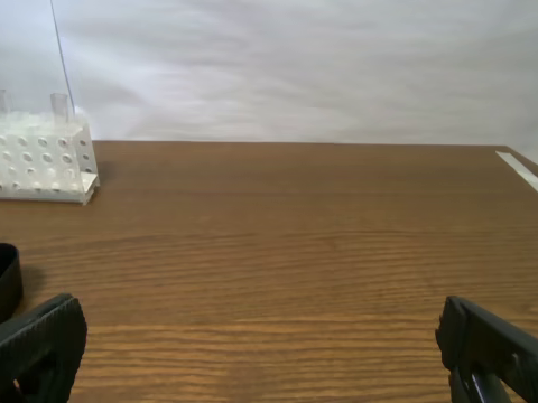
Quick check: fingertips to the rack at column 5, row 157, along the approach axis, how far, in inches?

approx. 12.2 inches

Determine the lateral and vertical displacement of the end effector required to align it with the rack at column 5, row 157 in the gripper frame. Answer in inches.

left 11.6 inches, then down 2.9 inches

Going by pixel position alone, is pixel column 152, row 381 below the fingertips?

yes

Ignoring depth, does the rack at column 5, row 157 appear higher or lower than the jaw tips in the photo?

higher

